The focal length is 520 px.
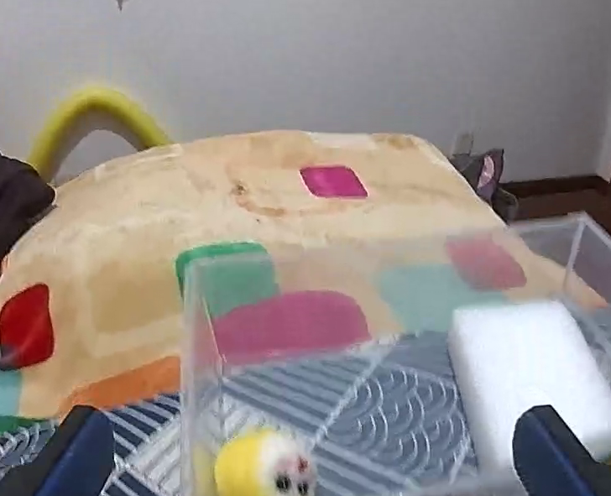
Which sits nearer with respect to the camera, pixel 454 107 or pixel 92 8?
pixel 92 8

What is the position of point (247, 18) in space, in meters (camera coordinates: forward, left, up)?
(1.376, 0.169, 0.661)

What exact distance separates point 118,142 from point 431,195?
1015mm

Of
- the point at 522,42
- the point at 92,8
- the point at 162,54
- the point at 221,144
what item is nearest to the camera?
the point at 221,144

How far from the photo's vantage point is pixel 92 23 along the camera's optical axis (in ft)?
4.06

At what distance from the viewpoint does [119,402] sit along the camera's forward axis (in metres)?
0.44

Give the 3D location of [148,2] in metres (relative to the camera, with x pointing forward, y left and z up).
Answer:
(1.260, 0.432, 0.678)

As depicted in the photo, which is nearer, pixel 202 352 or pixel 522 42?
pixel 202 352

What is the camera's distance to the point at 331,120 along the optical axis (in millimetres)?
1636

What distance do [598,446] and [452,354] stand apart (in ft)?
0.41

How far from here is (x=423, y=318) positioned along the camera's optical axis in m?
0.32

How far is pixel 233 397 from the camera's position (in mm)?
291

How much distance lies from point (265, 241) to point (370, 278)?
0.946ft

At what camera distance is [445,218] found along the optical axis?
27.62 inches

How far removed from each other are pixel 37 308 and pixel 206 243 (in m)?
0.20

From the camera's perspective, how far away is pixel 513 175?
79.66 inches

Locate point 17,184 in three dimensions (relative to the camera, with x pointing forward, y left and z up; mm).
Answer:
(695, 438, 101)

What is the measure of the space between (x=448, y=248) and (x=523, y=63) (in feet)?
5.83

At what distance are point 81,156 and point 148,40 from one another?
1.272 feet

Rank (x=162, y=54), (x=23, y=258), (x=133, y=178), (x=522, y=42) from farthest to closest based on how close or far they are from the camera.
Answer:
(x=522, y=42)
(x=162, y=54)
(x=133, y=178)
(x=23, y=258)

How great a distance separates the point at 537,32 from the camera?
1700mm

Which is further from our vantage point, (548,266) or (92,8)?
(92,8)

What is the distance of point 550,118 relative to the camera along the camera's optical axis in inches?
76.11
